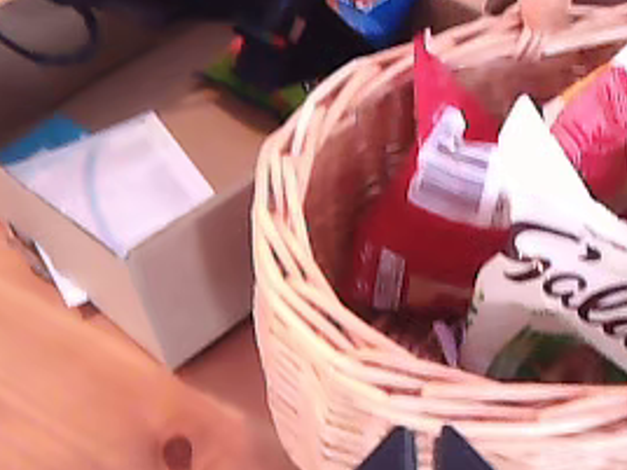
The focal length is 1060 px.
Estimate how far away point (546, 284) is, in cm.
31.3
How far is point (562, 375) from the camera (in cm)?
32.7
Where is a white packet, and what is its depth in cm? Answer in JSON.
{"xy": [574, 272], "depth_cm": 30.6}
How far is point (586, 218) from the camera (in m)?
0.305
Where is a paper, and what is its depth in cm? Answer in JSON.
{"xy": [122, 183], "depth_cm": 49.8}
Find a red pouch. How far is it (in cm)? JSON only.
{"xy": [424, 237], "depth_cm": 35.9}
